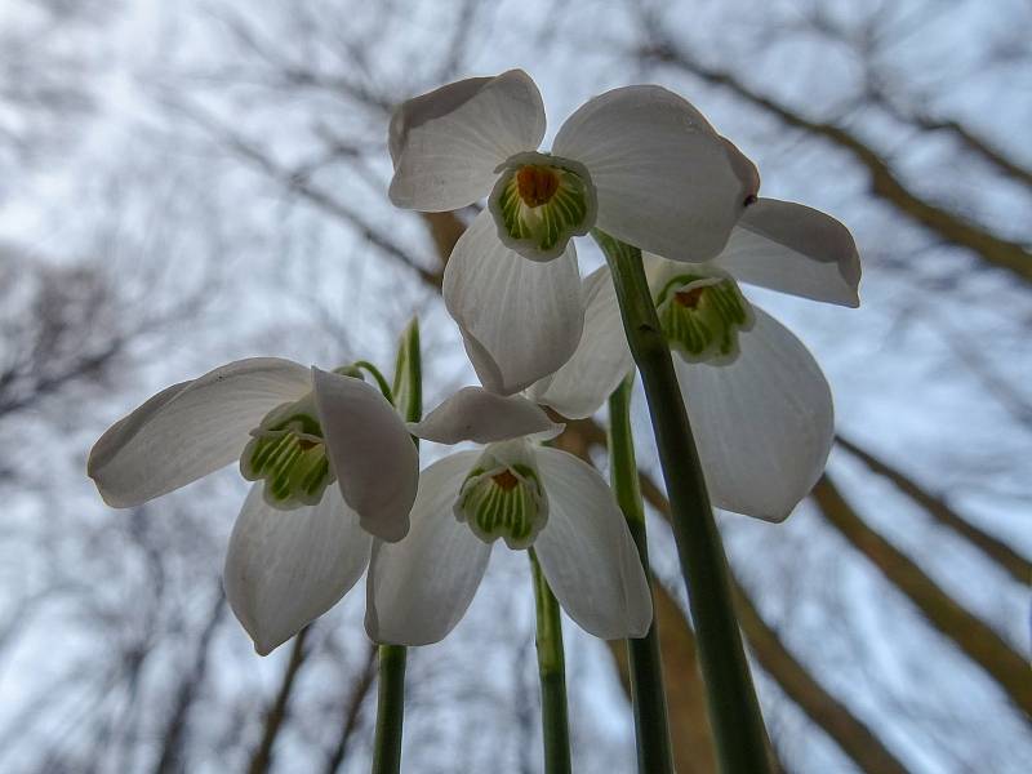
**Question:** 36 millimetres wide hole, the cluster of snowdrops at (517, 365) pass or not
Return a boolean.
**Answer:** False

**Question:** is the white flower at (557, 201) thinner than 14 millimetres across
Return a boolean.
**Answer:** False

